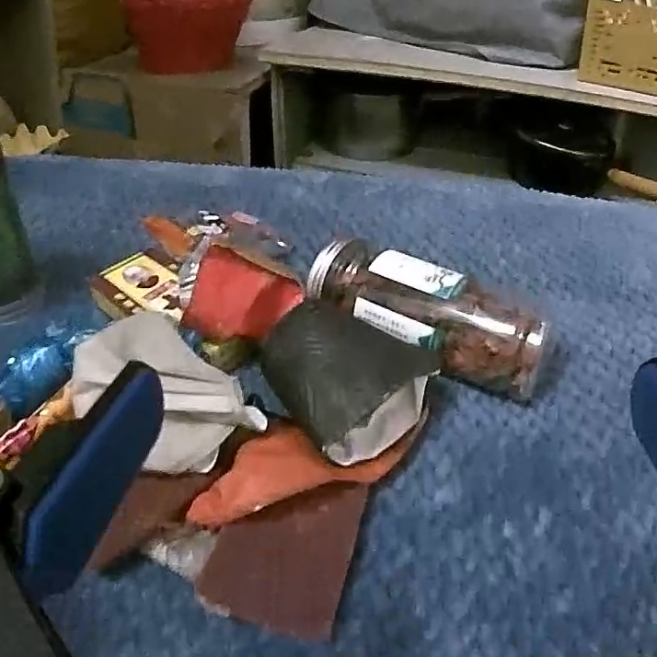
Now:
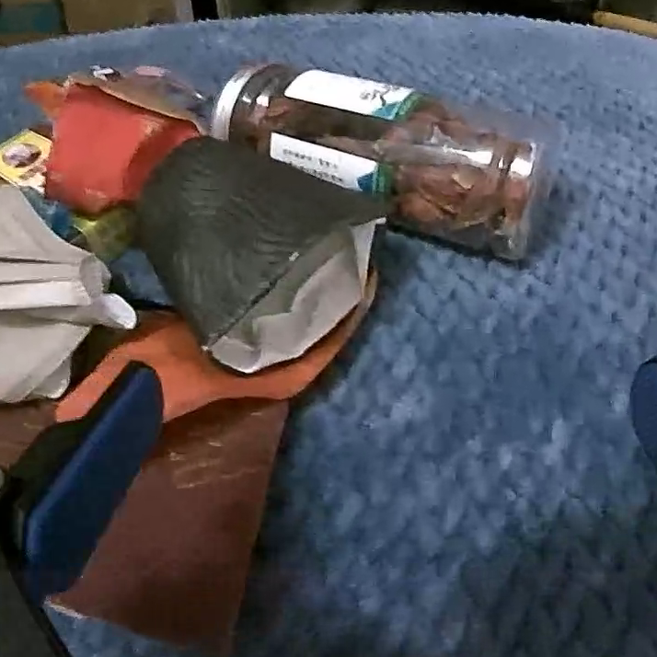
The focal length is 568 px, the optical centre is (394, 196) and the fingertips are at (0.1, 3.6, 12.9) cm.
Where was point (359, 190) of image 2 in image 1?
[418, 346]
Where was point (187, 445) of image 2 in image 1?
[306, 509]
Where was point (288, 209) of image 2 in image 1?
[377, 362]
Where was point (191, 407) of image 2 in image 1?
[309, 486]
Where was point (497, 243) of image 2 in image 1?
[512, 389]
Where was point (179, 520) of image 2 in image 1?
[299, 555]
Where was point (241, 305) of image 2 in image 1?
[349, 424]
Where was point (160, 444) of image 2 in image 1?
[288, 505]
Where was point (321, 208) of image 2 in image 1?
[398, 362]
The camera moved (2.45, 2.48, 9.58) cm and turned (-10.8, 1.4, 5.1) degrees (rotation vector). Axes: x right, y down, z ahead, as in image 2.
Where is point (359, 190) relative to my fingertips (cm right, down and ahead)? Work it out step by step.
Match in image 1: (418, 346)
Lens distortion: small
With the camera's turn undone = (418, 346) rotated by (10.8, -1.4, -5.1) degrees = (412, 234)
Shift in x = 412 - 359 = 53 px
Pixels from centre = 412 - 394 = 18 px
Depth = (focal length × move right - pixels from centre × move ahead) / shift = (568 × 2.45 - 18 × 9.58) / 53 = (1391.6 - 172.44) / 53 = 1219.16 / 53 = 23.0 cm
Right of the camera = (x - centre x) × depth / focal length = (359 - 394) × 23.0 / 568 = -1.4 cm
Down from the camera = (y - centre y) × depth / focal length = (190 - 196) × 23.0 / 568 = -0.2 cm
Offset = (right, down, depth) - fingertips = (-1.4, -0.2, 23.0) - (0.1, 3.6, 12.9) = (-1.5, -3.8, 10.1) cm
Between the fingers? no
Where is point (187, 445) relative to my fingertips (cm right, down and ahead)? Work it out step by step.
Match in image 1: (306, 509)
Lens distortion: too large to triangulate
Estimated depth ≈ 14.1 cm
Right of the camera ≈ -5.8 cm
Down from the camera ≈ 7.0 cm
Offset = (right, down, depth) - fingertips = (-5.8, 7.0, 14.1) - (0.1, 3.6, 12.9) = (-5.9, 3.4, 1.2) cm
Between the fingers? no
